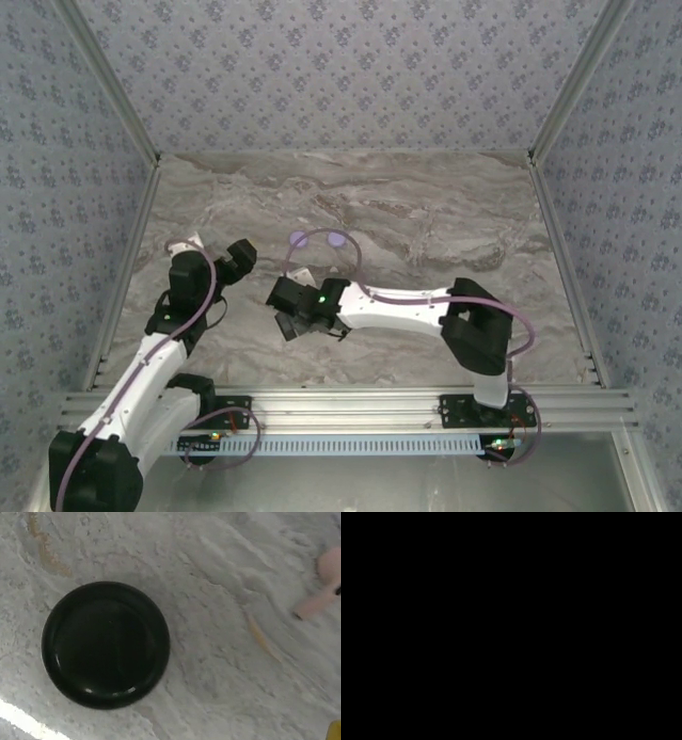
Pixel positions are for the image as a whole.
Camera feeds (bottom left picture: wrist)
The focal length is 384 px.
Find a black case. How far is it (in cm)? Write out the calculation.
Position in the image: (106, 643)
Edge pixels: (60, 600), (151, 690)
Span in the image = sqrt((151 - 60)^2 + (690 - 600)^2) = 128 px
Real span: about 4.8 cm
Distance = focal length * real span / span in the image = 384 * 4.8 / 128 = 14.4 cm
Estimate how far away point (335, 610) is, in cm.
15.9
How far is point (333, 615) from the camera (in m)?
0.16
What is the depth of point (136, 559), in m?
0.16
